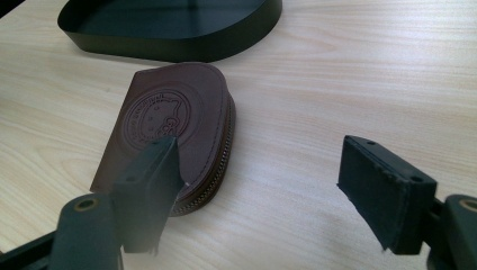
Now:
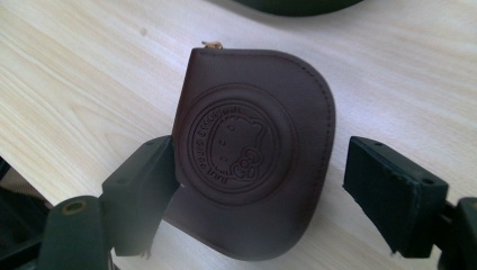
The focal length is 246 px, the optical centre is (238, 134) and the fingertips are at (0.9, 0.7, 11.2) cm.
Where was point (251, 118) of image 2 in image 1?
[171, 99]
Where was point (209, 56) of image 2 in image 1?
[145, 73]
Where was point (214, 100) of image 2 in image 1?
[145, 95]
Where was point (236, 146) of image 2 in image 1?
[160, 118]
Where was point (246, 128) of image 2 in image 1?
[167, 105]
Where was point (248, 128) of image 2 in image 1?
[168, 105]
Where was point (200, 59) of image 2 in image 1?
[139, 76]
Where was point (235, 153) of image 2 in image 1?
[159, 123]
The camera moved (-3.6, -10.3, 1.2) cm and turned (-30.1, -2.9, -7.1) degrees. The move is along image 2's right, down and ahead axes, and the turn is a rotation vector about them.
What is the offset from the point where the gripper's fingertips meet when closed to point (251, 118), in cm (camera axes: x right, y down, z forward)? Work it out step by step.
Match in image 1: (171, 99)
Lens distortion: small
Corrected for the turn = (171, 99) rotated by (30.1, 2.9, 7.1) degrees = (184, -68)
Parallax in y = -68 - 118 = -186 px
Pixels from centre = -68 - 134 = -202 px
Depth = (focal length * move down - pixels from centre * move ahead) / parallax = (246 * (-10.3) - (-202) * 1.2) / (-186) = (-2533.8 - (-242.4)) / (-186) = -2291.4 / (-186) = 12.3 cm
Right of the camera = (x - centre x) * depth / focal length = (251 - 238) * 12.3 / 246 = 0.7 cm
Down from the camera = (y - centre y) * depth / focal length = (118 - 134) * 12.3 / 246 = -0.8 cm
Offset = (right, down, depth) - fingertips = (0.7, -0.8, 12.3) - (0.9, 0.7, 11.2) = (-0.2, -1.5, 1.1) cm
Between the fingers? maybe
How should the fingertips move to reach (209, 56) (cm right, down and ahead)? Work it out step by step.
Match in image 1: (145, 73)
Lens distortion: small
Corrected for the turn = (145, 73) rotated by (30.1, 2.9, 7.1) degrees = (149, -116)
Parallax in y = -116 - 56 = -172 px
Pixels from centre = -116 - 134 = -250 px
Depth = (focal length * move down - pixels from centre * move ahead) / parallax = (246 * (-10.3) - (-250) * 1.2) / (-172) = (-2533.8 - (-300)) / (-172) = -2233.8 / (-172) = 13.0 cm
Right of the camera = (x - centre x) * depth / focal length = (209 - 238) * 13.0 / 246 = -1.5 cm
Down from the camera = (y - centre y) * depth / focal length = (56 - 134) * 13.0 / 246 = -4.1 cm
Offset = (right, down, depth) - fingertips = (-1.5, -4.1, 13.0) - (0.9, 0.7, 11.2) = (-2.4, -4.8, 1.8) cm
Between the fingers? no
